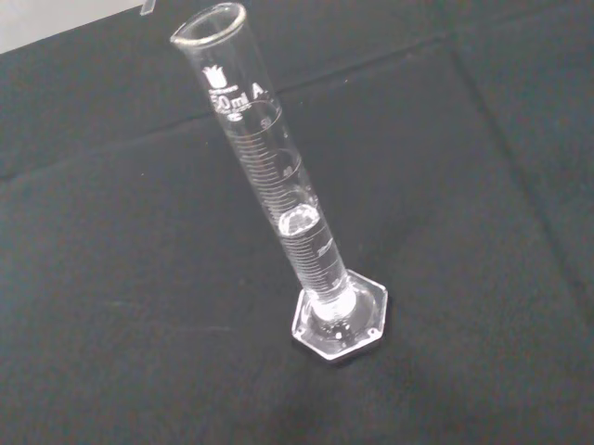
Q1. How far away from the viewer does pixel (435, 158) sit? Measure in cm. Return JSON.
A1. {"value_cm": 41.7}

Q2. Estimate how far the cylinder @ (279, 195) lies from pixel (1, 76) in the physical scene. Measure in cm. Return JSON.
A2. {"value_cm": 69.2}

